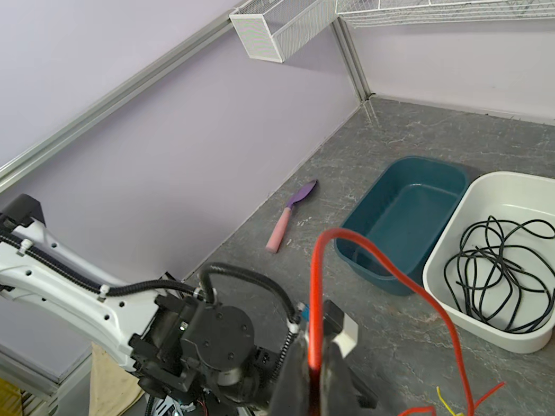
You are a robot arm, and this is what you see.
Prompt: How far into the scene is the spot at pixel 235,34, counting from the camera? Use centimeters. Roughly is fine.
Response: 81

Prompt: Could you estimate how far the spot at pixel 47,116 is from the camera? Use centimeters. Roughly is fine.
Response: 68

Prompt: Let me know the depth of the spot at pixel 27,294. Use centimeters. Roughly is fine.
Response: 44

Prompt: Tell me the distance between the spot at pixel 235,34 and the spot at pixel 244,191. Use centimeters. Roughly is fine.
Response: 37

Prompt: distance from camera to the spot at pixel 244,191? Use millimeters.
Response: 944

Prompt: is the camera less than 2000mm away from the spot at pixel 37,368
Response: yes

